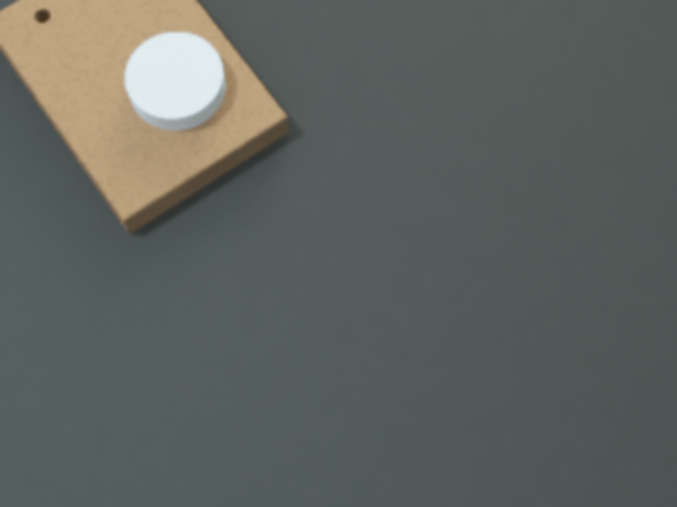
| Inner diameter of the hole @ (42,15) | 0.005 m |
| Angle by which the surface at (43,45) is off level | 0° |
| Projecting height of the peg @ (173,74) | 0.008 m |
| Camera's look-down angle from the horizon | 69° |
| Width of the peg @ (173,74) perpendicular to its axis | 0.028 m |
